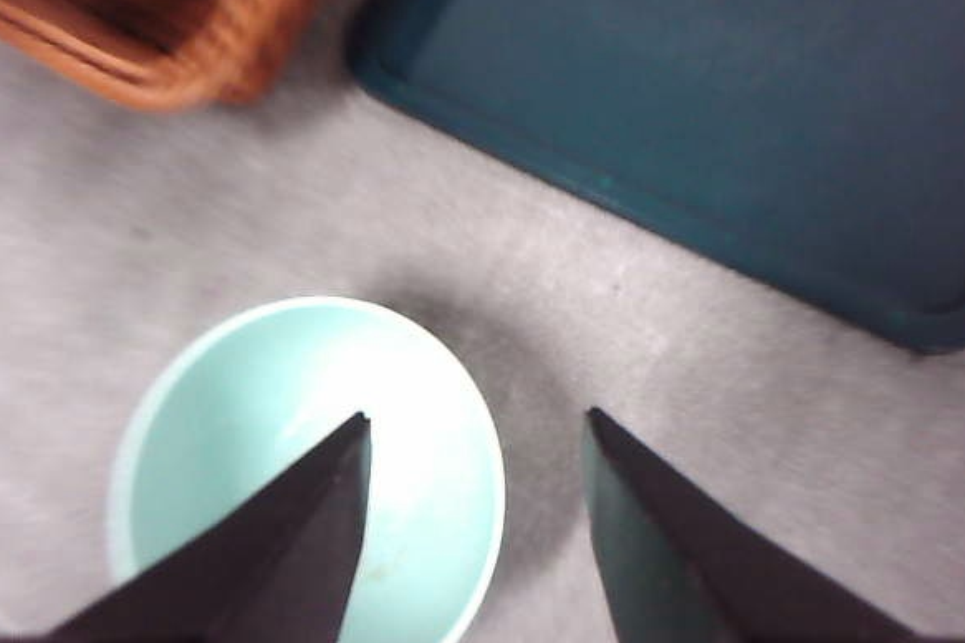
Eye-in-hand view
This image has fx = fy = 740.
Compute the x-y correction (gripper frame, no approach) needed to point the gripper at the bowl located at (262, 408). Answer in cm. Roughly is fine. left 8, down 7
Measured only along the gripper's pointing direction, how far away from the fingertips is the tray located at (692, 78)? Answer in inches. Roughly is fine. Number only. 8
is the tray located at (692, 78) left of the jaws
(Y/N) N.
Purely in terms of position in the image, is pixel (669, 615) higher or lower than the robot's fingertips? Lower.
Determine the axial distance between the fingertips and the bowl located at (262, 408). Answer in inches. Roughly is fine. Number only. 5
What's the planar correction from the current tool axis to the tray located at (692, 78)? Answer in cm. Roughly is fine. right 8, up 3
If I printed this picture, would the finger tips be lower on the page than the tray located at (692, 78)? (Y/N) Y.
